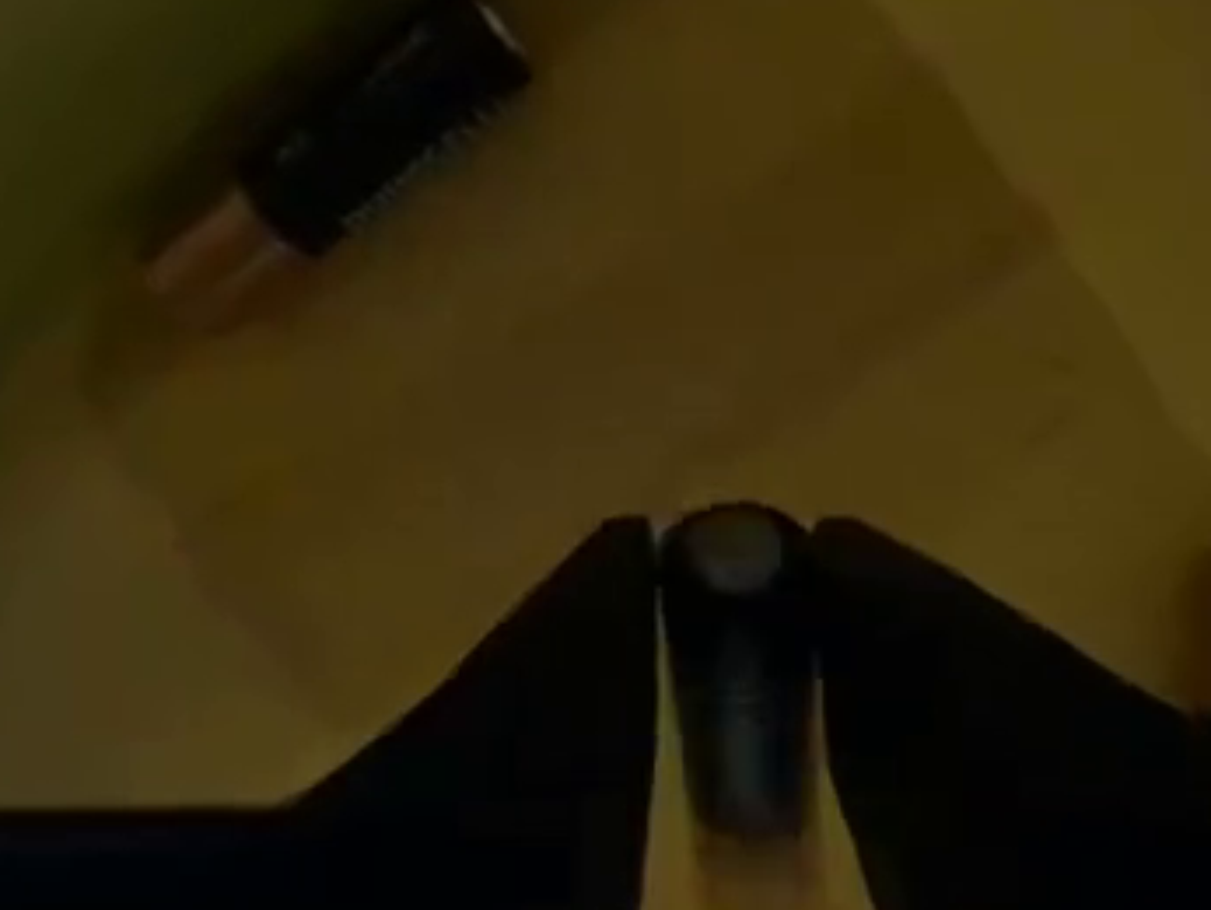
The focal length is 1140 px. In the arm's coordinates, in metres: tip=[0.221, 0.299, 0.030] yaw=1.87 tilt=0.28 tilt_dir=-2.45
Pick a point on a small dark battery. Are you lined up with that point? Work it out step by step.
Small dark battery: pixel (733, 649)
Where the gripper would land: (739, 565)
Offset right in the picture ≈ 0.000 m
Offset up in the picture ≈ -0.006 m
Picture right, in the arm's axes = (cos(yaw), sin(yaw)) = (cos(1.87), sin(1.87)) = (-0.295, 0.956)
Picture up, in the arm's axes = (-sin(yaw), cos(yaw)) = (-0.956, -0.295)
Move = offset right * picture right + offset up * picture up = 0.000 * (-0.295, 0.956) + (-0.006) * (-0.956, -0.295) = (0.006, 0.002) m
New position = tip + move = (0.221, 0.299) + (0.006, 0.002) = (0.227, 0.301) m
Distance to move = sqrt(0.006^2 + 0.002^2) = 0.006 m
Lined up (within 0.02 m)? 0.006 < 0.02, so yes
